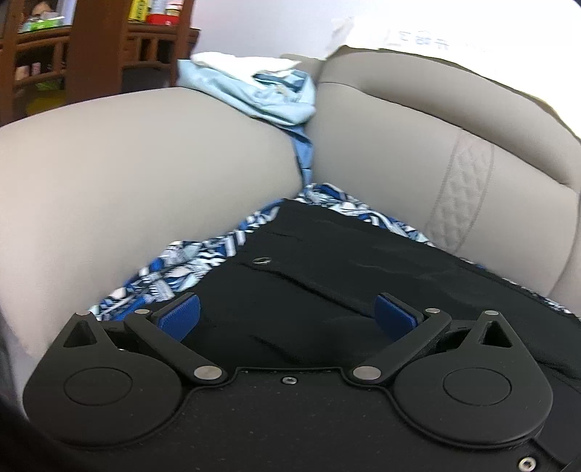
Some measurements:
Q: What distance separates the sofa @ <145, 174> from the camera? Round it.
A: 28 centimetres.
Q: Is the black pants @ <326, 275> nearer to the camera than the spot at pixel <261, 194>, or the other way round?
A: The black pants @ <326, 275>.
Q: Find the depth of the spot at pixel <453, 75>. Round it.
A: 40 centimetres.
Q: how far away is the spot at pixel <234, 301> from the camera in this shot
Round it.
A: 25 centimetres.
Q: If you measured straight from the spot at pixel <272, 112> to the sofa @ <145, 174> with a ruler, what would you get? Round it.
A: 28 centimetres.
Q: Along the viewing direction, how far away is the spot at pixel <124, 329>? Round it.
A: 8 centimetres.
